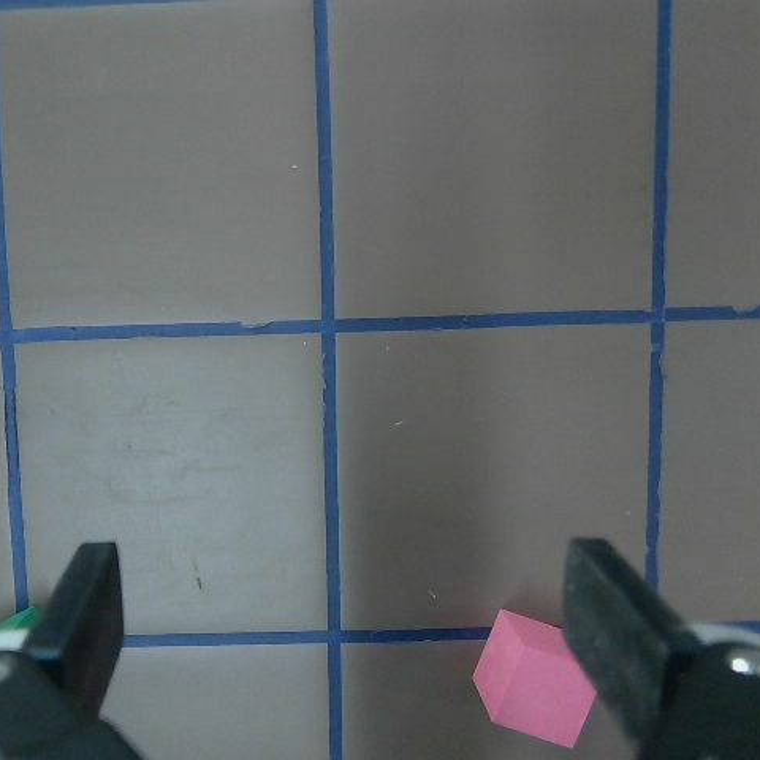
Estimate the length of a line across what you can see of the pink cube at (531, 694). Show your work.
Physical span: about 7.8 cm
Endpoints: (519, 731), (554, 627)
Apparent span = sqrt((554 - 519)^2 + (731 - 627)^2) = 110 px
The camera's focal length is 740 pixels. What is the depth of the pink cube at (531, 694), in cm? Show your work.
Depth = focal length * physical span / apparent span = 740 * 7.8 / 110 = 52.5 cm
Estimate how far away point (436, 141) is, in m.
0.526
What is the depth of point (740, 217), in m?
0.527
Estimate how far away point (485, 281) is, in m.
0.535
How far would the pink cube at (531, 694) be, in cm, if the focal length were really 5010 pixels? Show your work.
Depth = focal length * physical span / apparent span = 5010 * 7.8 / 110 = 355.3 cm
